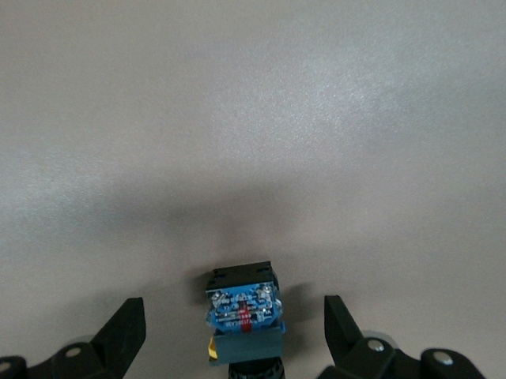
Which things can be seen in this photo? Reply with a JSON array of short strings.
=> ["small blue and black electronic part", "left black gripper finger", "right black gripper finger", "plain grey surface"]
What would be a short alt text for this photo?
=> Blue electronic part between black gripper fingers
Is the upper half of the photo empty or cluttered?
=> Empty
